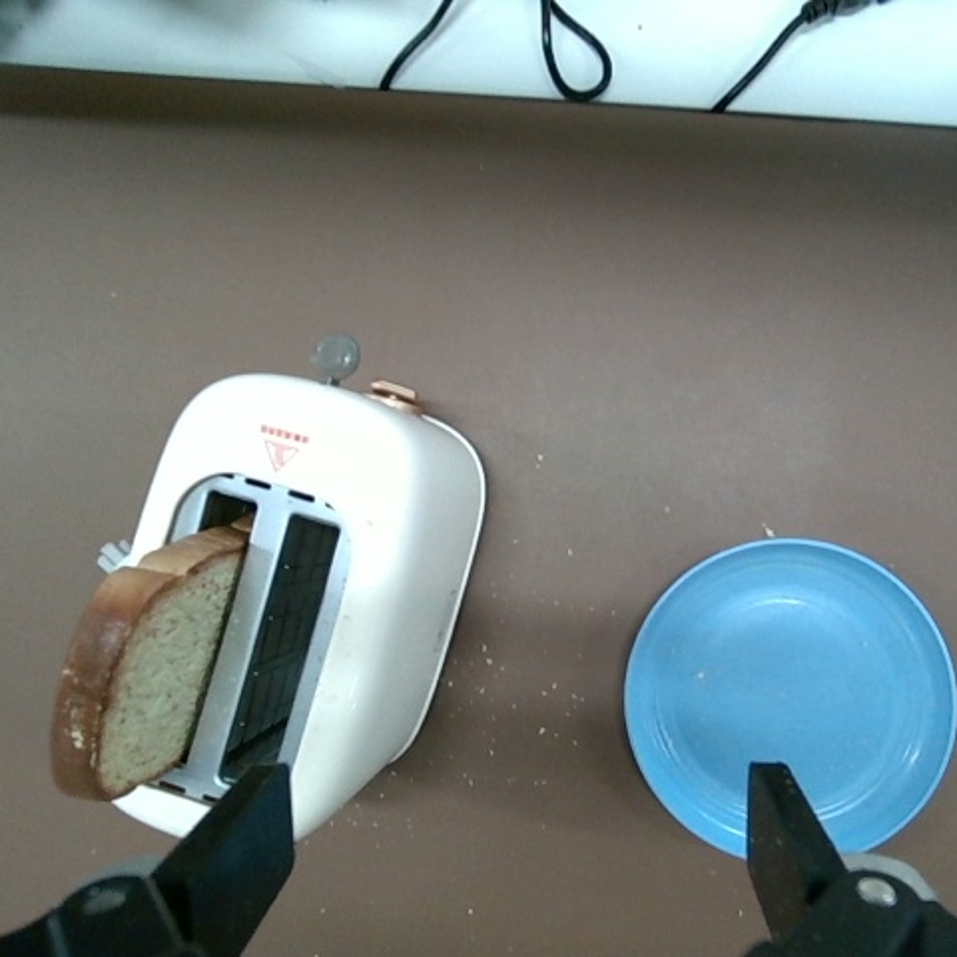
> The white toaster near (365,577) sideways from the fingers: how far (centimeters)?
8.2 to the left
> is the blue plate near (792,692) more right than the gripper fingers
Yes.
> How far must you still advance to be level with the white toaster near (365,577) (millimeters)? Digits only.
184
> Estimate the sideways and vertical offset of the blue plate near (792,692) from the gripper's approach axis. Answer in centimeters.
14.9 to the right, 9.5 down
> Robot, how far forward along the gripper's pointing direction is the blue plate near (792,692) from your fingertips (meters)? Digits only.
0.313
